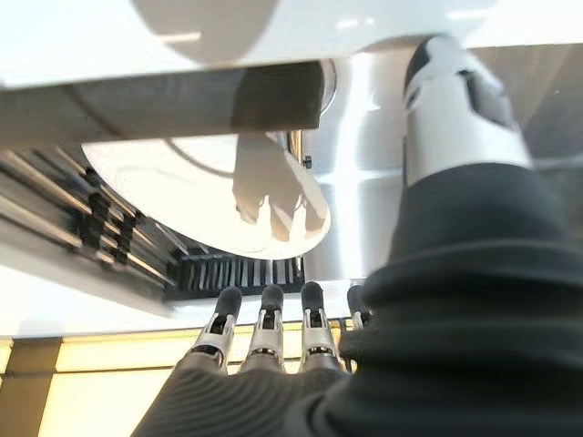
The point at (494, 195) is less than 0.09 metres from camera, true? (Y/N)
Y
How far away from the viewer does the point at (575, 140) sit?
0.438 metres
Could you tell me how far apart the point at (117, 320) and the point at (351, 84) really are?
0.450 metres
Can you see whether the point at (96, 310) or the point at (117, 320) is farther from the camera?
The point at (117, 320)
